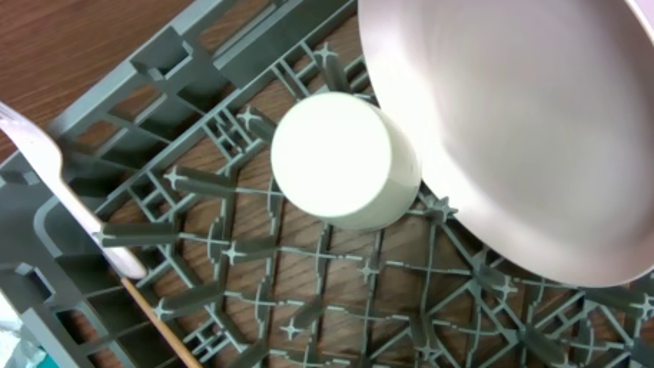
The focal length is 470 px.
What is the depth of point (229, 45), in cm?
28.1
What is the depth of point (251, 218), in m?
0.347
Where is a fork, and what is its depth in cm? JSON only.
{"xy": [37, 152], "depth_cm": 24.3}
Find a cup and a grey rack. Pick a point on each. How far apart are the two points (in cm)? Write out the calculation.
Cup: at (337, 158), depth ≈ 21.0 cm
Grey rack: at (394, 324), depth ≈ 34.2 cm
Offset across the image ≈ 10.1 cm
Depth offset = 34.2 - 21.0 = 13.2 cm
Total distance = sqrt(offset across the image^2 + depth offset^2) = sqrt(10.1^2 + 13.2^2) = 16.6 cm
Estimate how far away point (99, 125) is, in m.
0.282
